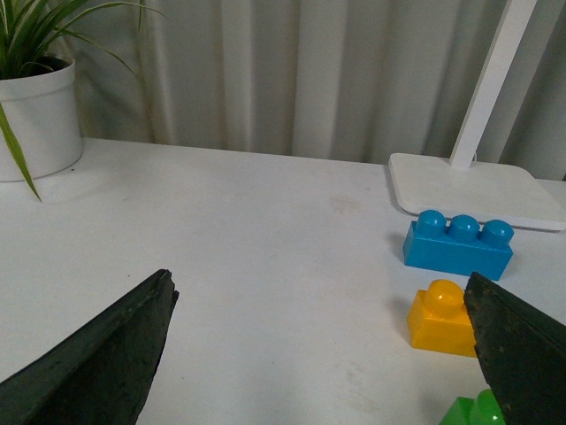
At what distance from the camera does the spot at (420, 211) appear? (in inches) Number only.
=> 17.7
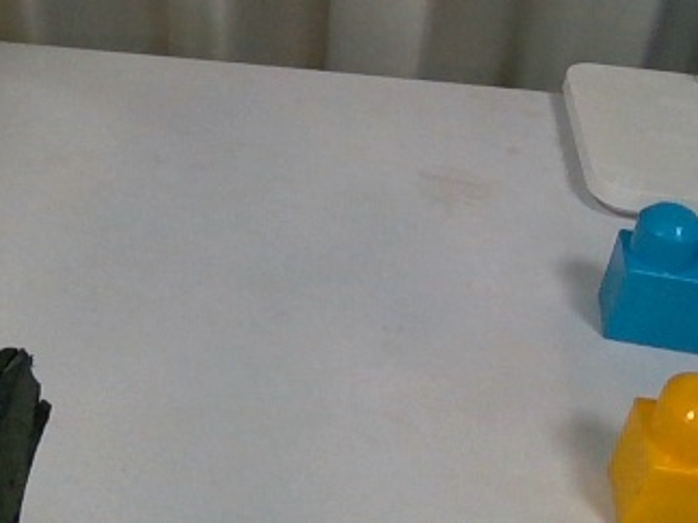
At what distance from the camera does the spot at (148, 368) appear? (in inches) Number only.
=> 13.8
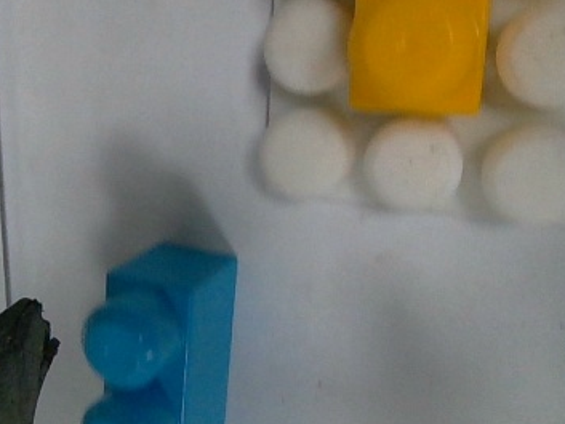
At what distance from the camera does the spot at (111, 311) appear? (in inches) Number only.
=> 7.2
